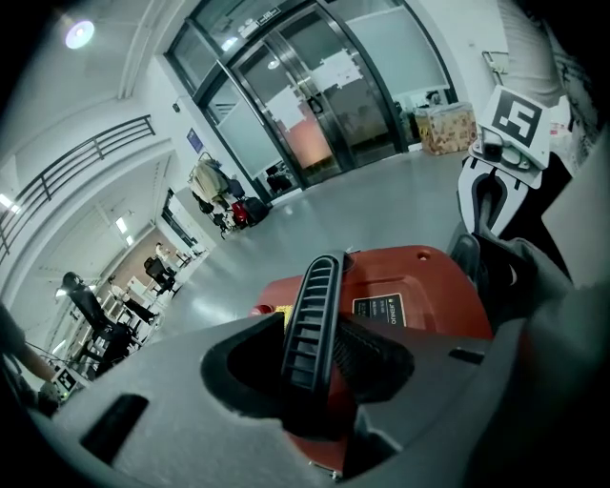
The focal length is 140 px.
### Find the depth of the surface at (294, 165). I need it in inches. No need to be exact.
about 88 in

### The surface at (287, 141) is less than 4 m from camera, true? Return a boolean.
true

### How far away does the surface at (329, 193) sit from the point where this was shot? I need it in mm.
about 1683 mm

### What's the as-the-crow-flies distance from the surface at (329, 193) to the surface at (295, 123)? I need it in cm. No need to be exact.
about 127 cm

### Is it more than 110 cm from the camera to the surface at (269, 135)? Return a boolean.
true

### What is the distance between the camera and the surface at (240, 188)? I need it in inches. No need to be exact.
about 88 in

